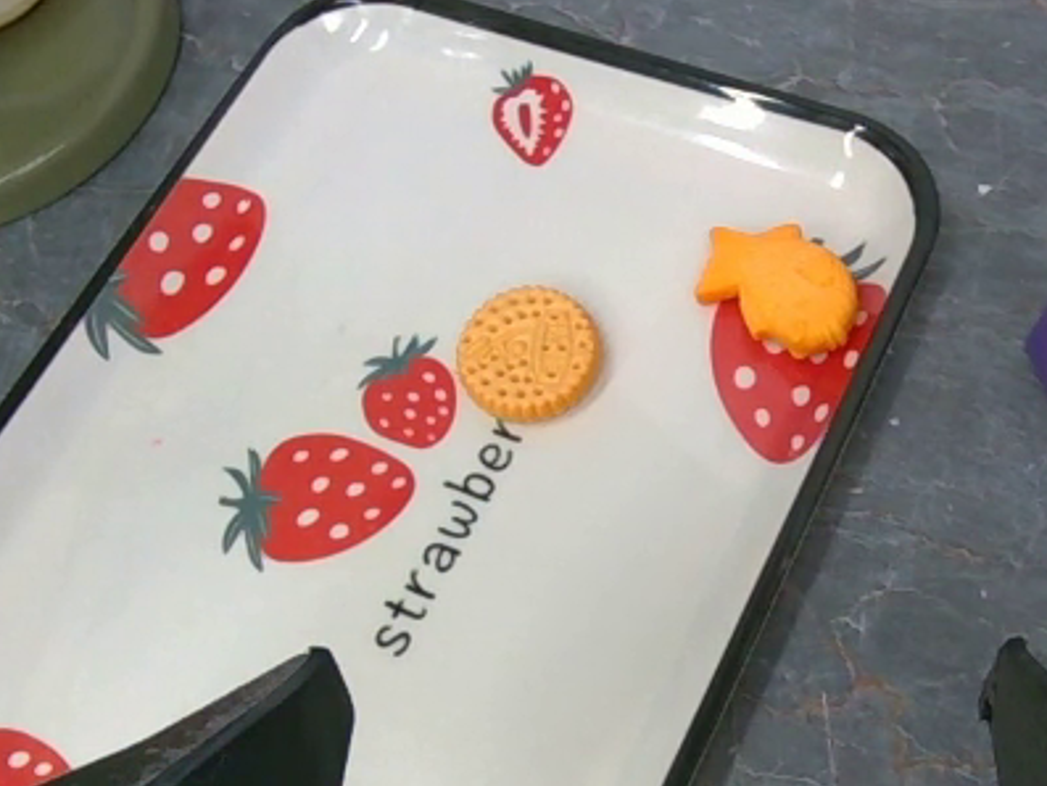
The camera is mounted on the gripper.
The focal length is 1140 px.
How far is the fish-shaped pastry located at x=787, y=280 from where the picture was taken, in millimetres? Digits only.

365

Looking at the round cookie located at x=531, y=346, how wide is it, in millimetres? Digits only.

48

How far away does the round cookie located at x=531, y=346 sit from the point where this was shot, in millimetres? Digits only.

375

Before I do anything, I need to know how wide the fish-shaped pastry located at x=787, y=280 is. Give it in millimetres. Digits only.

37

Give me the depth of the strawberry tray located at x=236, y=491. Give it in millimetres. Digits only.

376

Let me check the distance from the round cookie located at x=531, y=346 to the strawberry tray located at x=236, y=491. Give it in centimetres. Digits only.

10.9

